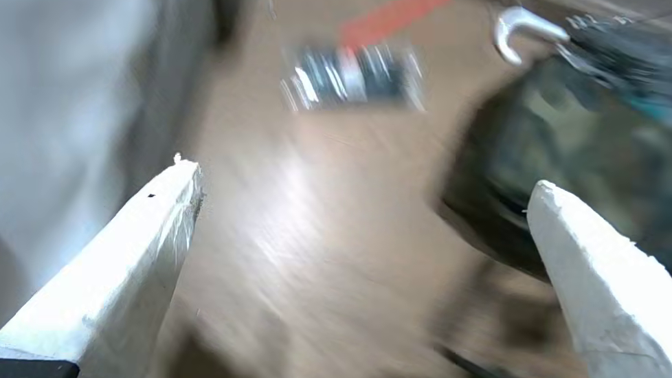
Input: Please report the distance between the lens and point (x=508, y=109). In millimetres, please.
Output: About 583 mm from the camera.
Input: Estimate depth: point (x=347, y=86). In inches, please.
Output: Approximately 28.1 in.
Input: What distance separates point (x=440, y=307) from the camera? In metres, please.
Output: About 0.698 m from the camera.
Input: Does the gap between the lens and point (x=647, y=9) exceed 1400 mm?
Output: No
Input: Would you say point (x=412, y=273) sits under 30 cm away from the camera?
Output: No
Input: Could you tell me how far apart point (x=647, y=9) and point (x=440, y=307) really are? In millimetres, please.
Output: Close to 593 mm.
